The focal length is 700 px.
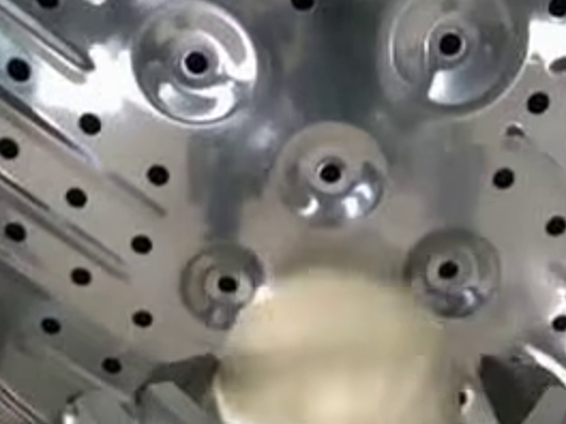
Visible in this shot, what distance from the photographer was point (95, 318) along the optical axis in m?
0.240

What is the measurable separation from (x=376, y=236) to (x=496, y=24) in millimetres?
73

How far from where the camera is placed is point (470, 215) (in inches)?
8.56

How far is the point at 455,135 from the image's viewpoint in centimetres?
20.7

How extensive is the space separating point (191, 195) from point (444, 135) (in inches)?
3.12

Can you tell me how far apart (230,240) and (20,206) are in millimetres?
66

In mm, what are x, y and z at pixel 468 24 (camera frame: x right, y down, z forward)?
(52, -53, 194)

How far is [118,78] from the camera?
0.670 ft

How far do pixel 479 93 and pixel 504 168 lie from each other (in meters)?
0.025

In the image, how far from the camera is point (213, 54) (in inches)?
7.89

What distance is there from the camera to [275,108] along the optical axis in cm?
20.6

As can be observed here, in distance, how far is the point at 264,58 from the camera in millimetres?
201

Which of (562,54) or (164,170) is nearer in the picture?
(562,54)

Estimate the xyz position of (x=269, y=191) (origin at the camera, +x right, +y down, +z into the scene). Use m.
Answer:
(-0.004, -0.006, 0.217)

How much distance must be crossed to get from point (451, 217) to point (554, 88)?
0.161 feet

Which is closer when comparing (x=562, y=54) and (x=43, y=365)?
(x=562, y=54)

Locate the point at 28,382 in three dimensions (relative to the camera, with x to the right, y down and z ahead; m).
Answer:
(-0.090, 0.060, 0.253)

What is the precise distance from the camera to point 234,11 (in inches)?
7.69

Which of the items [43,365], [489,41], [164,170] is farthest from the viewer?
[43,365]

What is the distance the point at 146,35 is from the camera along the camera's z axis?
0.652ft

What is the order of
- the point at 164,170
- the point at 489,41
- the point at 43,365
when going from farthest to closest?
the point at 43,365, the point at 164,170, the point at 489,41

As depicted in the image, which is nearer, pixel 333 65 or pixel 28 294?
pixel 333 65

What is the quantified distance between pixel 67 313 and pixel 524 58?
167 mm
